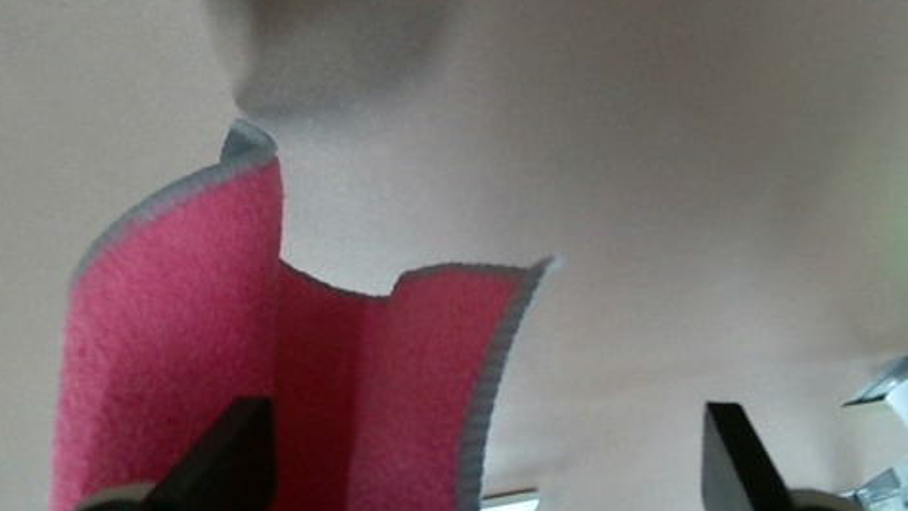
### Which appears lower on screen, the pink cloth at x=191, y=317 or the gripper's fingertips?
the gripper's fingertips

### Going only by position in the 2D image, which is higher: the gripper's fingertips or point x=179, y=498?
the gripper's fingertips

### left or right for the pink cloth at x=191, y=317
left

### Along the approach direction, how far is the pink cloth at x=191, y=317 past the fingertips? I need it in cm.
0.8

